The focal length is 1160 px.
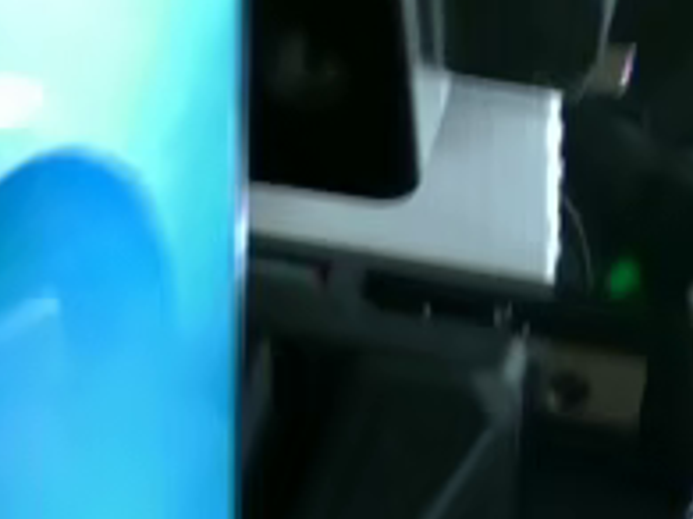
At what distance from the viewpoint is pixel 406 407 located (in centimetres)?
12.9

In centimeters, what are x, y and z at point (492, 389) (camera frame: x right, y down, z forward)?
(1.7, 1.5, 13.1)

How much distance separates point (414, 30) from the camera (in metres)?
0.119

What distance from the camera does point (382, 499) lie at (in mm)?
123

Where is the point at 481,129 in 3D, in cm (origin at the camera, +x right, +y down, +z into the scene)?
(1.6, -1.5, 13.8)

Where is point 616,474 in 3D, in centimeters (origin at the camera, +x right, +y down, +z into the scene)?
(3.9, 3.1, 16.1)

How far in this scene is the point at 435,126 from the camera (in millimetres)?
134

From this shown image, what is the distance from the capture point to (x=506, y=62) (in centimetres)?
12.7

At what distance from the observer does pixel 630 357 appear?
6.03 inches

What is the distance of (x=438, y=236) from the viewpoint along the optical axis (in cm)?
14.5

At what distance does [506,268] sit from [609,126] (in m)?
0.068

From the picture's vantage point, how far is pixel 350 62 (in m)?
0.123

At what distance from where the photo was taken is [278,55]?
0.409ft
